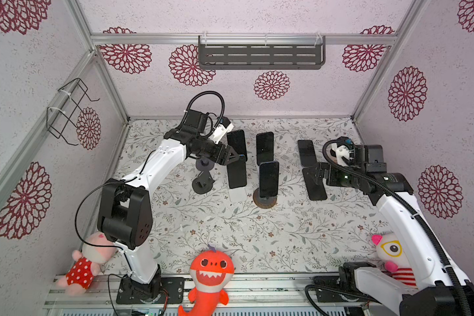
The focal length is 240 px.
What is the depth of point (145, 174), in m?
0.521
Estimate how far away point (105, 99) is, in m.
1.115
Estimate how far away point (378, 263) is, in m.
0.809
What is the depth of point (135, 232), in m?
0.476
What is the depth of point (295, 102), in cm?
123.0
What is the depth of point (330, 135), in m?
1.171
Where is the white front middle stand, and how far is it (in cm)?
(238, 195), 95.8 cm
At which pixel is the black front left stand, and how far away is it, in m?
(204, 182), 0.946 m
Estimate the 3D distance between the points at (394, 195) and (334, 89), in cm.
76.6
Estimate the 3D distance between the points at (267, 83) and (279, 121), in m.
0.211
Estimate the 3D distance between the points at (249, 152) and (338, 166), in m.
0.461
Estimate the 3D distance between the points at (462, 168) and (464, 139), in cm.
8.7
